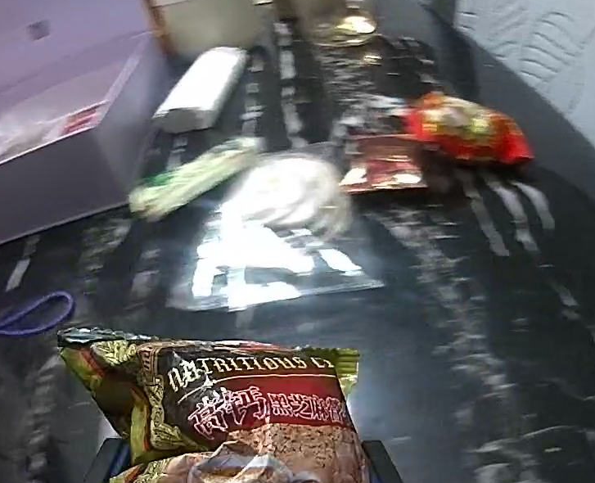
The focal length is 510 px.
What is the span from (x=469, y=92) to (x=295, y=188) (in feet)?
0.549

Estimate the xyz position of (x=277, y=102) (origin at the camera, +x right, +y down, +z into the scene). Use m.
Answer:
(-0.013, -0.105, 0.371)

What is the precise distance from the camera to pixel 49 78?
0.449 m

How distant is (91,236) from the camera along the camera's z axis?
0.288 meters

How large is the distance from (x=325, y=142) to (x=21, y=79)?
1.126 ft

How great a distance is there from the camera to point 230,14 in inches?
17.50

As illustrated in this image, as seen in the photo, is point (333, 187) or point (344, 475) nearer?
point (344, 475)

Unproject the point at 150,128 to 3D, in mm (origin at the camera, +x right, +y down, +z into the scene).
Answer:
(-111, -90, 371)

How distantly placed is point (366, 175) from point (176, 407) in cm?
18.1

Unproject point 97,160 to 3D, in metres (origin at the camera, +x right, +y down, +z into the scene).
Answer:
(-0.118, -0.052, 0.284)

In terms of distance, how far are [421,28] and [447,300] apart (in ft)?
1.163

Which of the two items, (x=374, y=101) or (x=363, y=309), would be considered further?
(x=374, y=101)

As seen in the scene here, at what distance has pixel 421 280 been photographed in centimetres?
20.5

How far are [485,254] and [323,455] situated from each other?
146 mm

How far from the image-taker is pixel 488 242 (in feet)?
0.705

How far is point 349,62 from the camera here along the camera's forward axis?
0.409 m

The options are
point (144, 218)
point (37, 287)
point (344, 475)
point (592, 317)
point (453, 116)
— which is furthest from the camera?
point (144, 218)

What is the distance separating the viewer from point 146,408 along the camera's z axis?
10.0 centimetres

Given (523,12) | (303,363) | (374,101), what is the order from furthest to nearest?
1. (523,12)
2. (374,101)
3. (303,363)

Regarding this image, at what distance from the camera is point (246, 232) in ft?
0.777

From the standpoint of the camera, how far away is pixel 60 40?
431 mm

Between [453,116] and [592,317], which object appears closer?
[592,317]

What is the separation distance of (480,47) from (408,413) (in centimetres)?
35.0
